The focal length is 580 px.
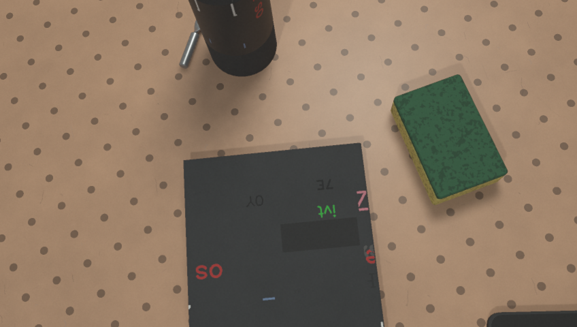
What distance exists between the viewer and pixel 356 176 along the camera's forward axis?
1.521 feet

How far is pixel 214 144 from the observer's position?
492 mm

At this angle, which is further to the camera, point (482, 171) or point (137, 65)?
point (137, 65)

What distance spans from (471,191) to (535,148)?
0.07 metres

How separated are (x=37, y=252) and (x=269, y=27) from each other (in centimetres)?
26.3

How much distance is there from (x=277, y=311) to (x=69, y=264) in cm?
17.5

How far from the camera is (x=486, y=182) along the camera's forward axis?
1.461ft

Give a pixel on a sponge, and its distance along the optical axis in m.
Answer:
[447,139], 0.452 m

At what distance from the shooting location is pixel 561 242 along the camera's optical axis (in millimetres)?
452

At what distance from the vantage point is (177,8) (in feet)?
1.74

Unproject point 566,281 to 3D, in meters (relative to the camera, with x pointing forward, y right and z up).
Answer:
(0.444, 0.213, -0.090)

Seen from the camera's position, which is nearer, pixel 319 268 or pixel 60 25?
pixel 319 268

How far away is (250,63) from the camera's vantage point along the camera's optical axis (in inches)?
19.16

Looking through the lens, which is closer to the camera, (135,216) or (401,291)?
(401,291)

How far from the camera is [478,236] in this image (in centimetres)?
45.7

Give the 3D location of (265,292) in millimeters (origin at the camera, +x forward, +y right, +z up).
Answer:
(442, -18, -98)

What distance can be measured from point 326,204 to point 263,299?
0.09m

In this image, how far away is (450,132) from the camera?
0.45 meters
